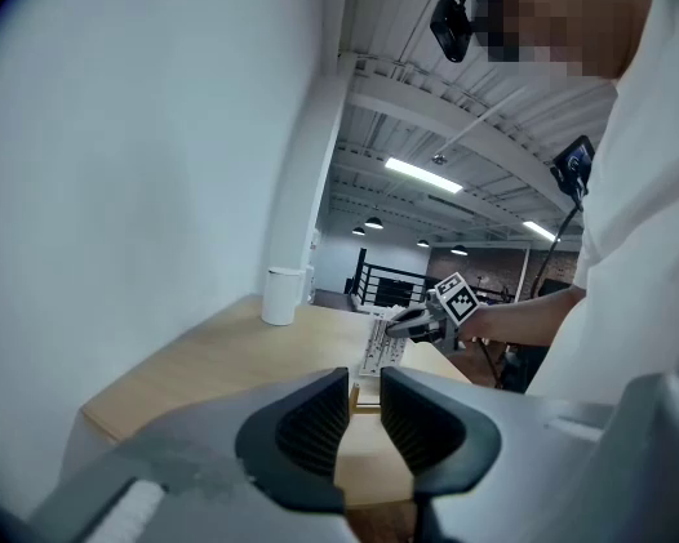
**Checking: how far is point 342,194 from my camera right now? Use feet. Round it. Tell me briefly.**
The scene depth at point 342,194 is 15 ft.

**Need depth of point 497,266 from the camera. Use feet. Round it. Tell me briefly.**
In camera coordinates, point 497,266 has a depth of 13 ft.

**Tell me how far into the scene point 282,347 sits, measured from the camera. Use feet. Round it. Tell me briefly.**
The distance from the camera to point 282,347 is 2 ft.

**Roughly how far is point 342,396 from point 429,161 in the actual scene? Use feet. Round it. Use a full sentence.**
The vector from point 342,396 to point 429,161 has a length of 12 ft.

